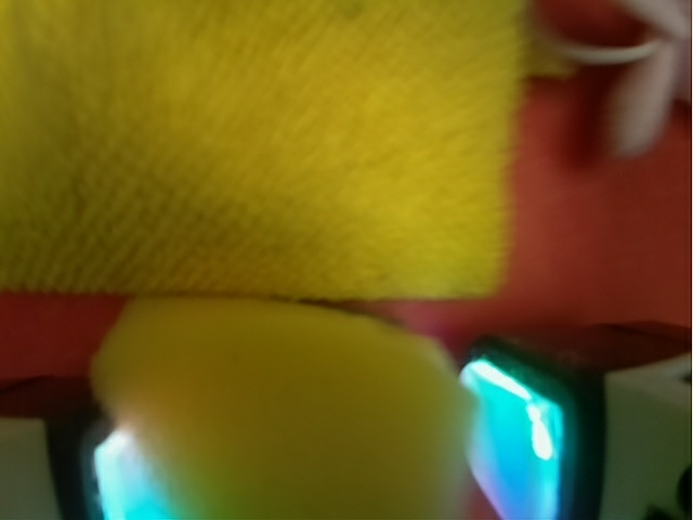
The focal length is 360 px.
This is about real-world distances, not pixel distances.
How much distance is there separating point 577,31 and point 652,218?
0.040 meters

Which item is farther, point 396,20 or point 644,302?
point 644,302

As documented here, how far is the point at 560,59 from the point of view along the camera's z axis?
0.061 meters

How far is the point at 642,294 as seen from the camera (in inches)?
2.69

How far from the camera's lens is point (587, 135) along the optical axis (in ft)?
0.216

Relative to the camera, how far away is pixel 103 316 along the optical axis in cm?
6.3

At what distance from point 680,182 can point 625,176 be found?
15 mm

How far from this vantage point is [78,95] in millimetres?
47

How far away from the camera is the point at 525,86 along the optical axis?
0.065m

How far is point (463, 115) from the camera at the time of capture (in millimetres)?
52

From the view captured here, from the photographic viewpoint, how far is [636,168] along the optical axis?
0.218 ft

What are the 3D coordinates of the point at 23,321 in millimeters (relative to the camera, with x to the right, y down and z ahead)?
(-57, 11, 63)

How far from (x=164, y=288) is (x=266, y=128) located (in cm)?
2.8

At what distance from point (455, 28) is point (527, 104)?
26 millimetres

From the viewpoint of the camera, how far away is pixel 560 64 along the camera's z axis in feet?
0.203

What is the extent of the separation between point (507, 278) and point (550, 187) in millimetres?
19

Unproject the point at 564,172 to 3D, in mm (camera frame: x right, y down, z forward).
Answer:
(45, -18, 66)

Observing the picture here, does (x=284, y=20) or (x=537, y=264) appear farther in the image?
(x=537, y=264)

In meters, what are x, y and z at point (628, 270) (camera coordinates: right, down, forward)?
(0.061, 0.001, 0.068)
